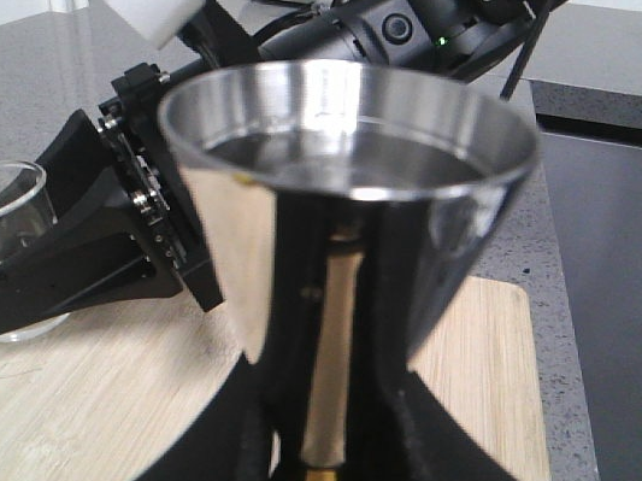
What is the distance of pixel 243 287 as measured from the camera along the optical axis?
73 mm

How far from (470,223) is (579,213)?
0.754 meters

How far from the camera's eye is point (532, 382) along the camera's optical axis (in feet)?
0.822

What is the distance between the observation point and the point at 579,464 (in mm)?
241

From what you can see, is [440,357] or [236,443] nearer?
[236,443]

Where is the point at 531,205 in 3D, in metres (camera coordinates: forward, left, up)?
(0.425, -0.151, 0.025)

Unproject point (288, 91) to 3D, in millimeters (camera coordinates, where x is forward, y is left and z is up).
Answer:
(98, 5, 25)

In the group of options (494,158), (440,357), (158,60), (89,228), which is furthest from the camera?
(158,60)

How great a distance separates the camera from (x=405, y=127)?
0.103 meters

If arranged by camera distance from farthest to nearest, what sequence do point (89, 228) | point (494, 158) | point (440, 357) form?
point (440, 357), point (89, 228), point (494, 158)

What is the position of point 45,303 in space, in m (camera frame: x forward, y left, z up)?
(0.234, 0.107, -0.024)

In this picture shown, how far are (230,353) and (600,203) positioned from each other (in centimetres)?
62.7

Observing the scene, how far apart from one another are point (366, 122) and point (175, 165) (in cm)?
13.5

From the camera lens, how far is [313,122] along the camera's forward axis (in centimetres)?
10.1

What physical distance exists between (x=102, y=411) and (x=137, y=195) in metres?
0.081

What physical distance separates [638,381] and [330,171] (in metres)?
0.900

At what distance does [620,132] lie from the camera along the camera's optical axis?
692 mm

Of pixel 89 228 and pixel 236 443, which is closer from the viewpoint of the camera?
pixel 236 443

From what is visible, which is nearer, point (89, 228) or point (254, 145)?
point (254, 145)

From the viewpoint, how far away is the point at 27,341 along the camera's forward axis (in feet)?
0.826

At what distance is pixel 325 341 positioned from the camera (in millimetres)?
71

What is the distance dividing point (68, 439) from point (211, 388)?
0.052 metres

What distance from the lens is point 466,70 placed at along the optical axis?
0.860 feet
